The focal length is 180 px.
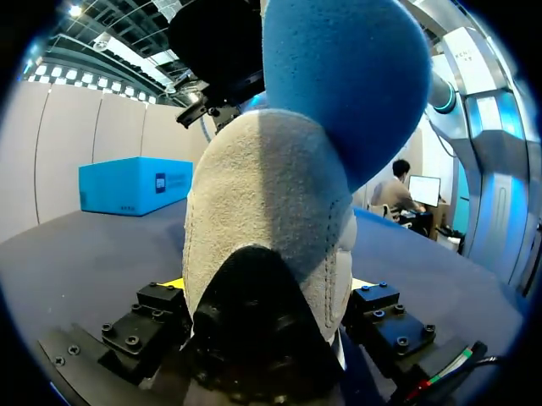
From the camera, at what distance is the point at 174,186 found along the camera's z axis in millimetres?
524

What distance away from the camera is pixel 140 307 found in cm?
5.8

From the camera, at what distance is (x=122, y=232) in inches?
9.50

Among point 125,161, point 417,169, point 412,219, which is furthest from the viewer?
point 417,169

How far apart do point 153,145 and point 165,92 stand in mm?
4054

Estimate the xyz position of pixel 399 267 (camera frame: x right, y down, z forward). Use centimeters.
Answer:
(16.7, 7.8, 17.6)

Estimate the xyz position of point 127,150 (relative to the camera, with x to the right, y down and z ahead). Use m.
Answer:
(-1.858, -0.734, 1.711)

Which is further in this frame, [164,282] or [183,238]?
[183,238]

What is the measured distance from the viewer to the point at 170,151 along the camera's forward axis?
2.28 m

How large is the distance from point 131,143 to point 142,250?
2.44 metres

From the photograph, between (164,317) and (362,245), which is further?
(362,245)

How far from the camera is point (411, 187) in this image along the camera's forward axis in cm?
197.7

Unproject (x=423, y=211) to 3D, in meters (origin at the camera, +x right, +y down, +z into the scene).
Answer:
(1.860, 0.049, 1.580)

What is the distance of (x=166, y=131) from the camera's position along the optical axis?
213.5 centimetres

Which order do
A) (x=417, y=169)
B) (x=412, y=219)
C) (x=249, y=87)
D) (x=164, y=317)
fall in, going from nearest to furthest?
(x=164, y=317) < (x=249, y=87) < (x=412, y=219) < (x=417, y=169)

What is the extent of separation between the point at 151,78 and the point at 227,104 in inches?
240.80

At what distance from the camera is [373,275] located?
0.17 meters

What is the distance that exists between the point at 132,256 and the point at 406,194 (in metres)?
2.19

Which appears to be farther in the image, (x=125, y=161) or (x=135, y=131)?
(x=135, y=131)

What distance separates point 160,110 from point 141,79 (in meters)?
3.57

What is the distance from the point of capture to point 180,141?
2.37m

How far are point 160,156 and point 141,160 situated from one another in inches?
92.19

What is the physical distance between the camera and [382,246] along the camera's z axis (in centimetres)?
24.9
